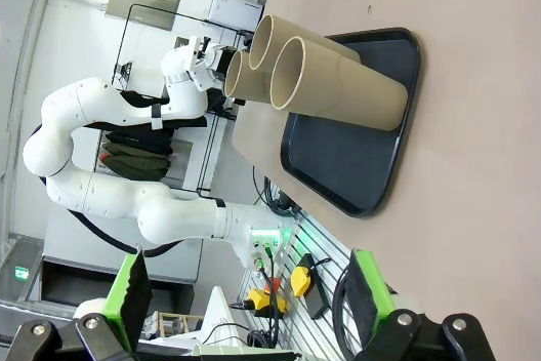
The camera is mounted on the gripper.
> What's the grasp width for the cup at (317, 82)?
Approx. 74 millimeters
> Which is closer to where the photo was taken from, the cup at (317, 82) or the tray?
The cup
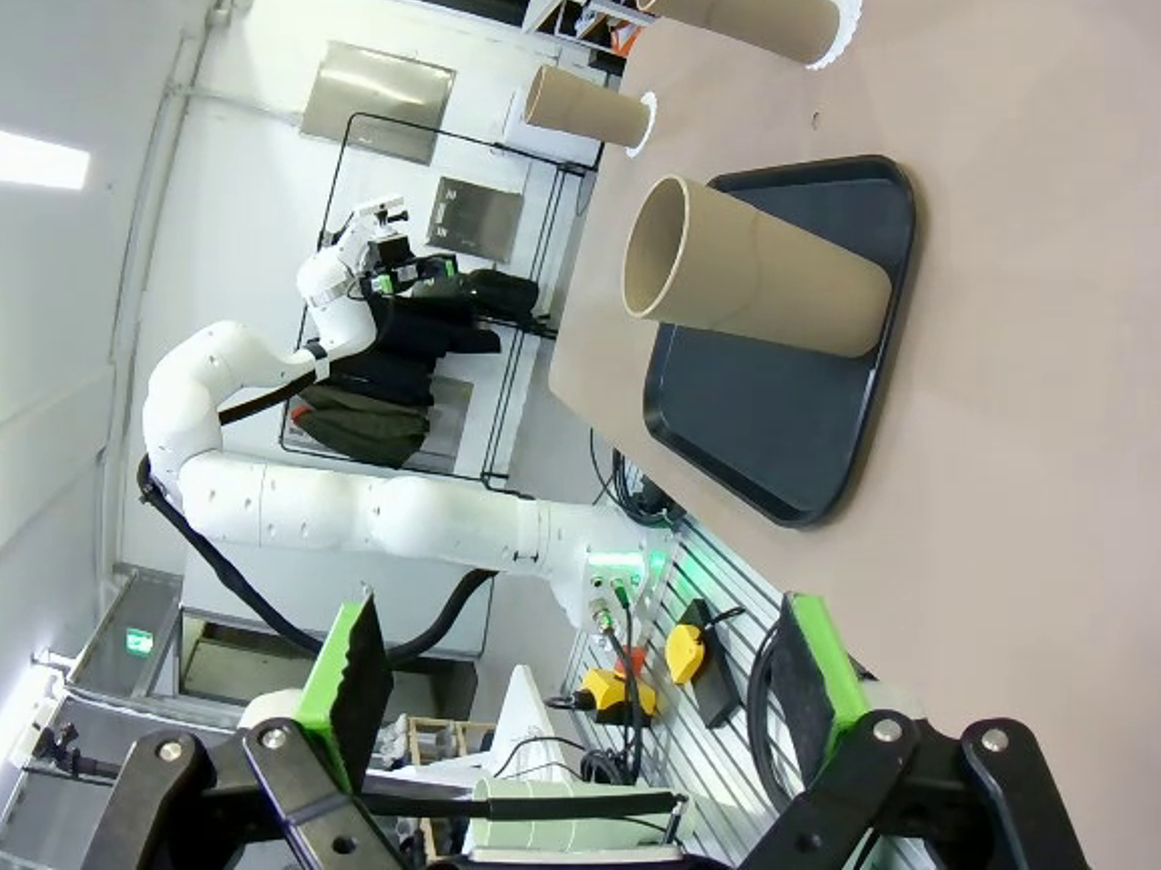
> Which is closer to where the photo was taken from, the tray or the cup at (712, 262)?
The cup
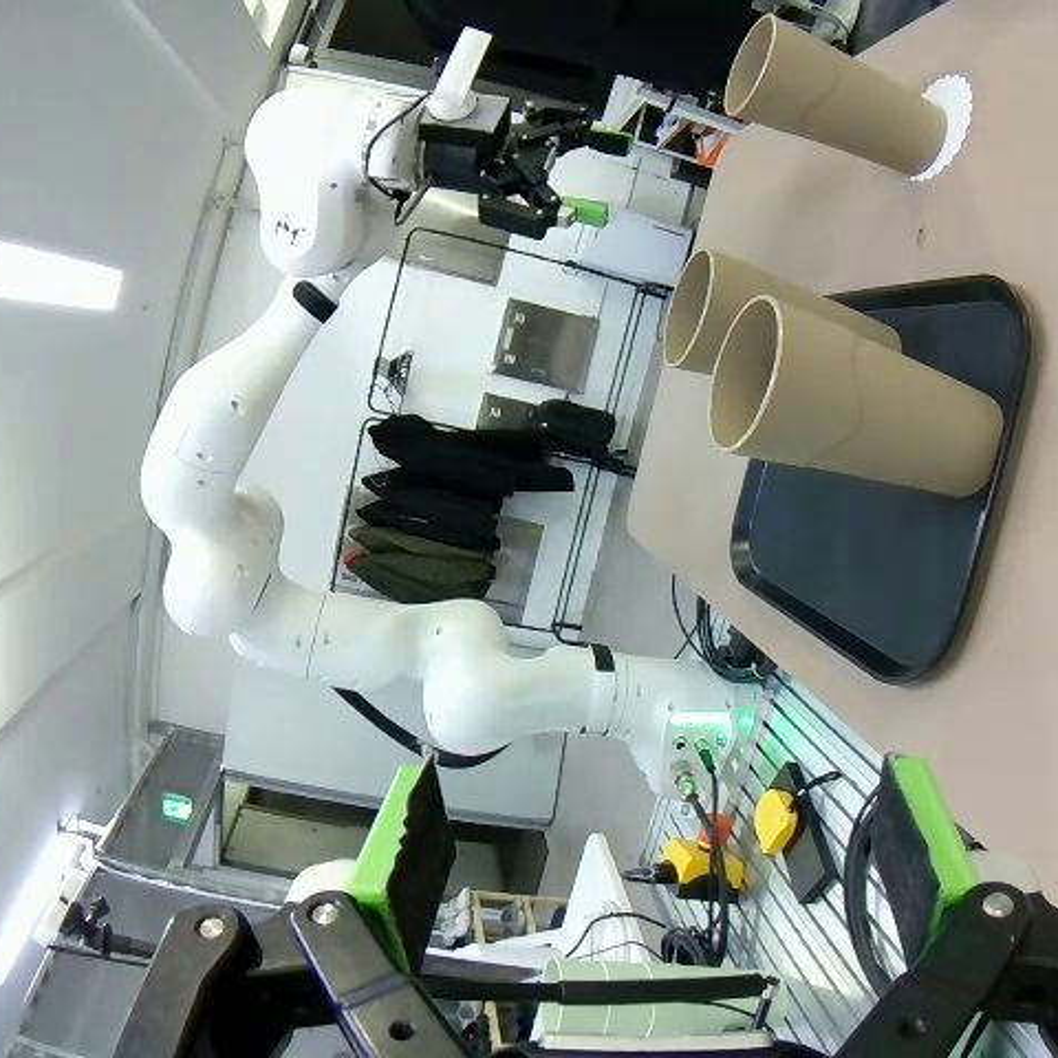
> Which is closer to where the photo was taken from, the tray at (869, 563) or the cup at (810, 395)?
The cup
